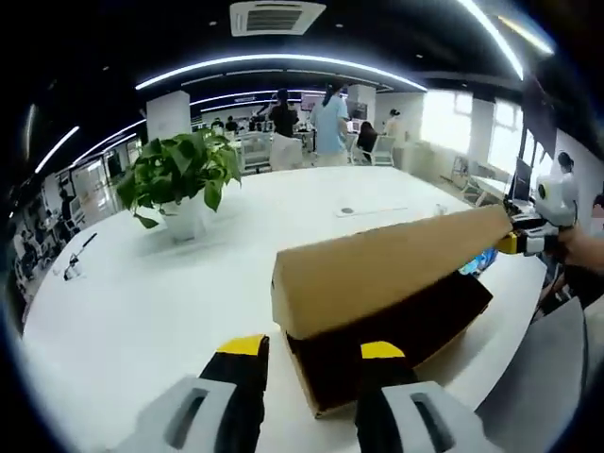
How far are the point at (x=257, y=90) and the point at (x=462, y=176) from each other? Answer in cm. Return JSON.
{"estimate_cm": 602.3}
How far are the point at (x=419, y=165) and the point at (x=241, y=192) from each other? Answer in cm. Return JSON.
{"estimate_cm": 467.0}
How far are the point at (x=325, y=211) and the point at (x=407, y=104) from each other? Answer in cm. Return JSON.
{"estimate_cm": 564.9}
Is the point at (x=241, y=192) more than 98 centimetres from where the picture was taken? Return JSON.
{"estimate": false}
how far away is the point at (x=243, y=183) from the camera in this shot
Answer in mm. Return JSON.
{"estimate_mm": 876}
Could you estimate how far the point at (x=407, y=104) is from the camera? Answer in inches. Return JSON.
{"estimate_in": 155.5}
